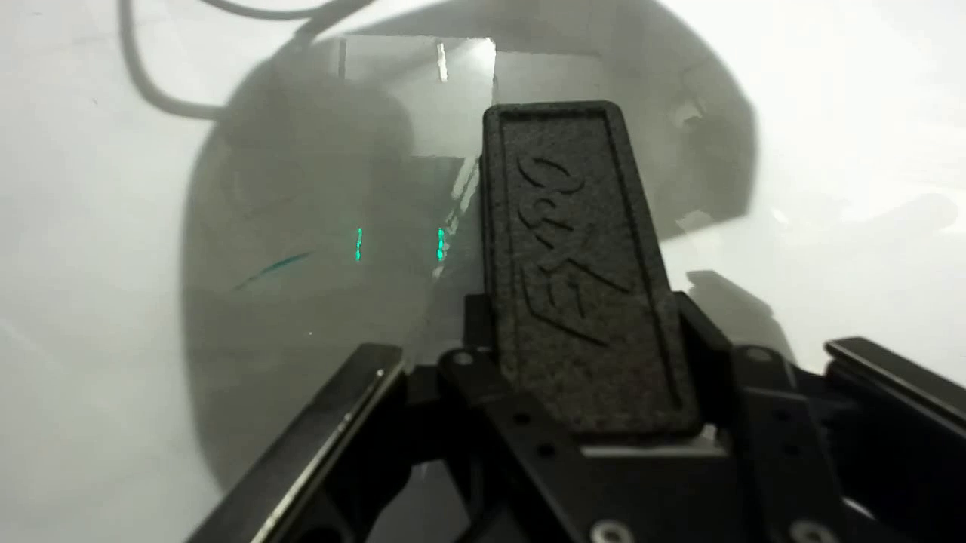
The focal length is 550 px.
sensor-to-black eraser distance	15 centimeters
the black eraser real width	5 centimeters
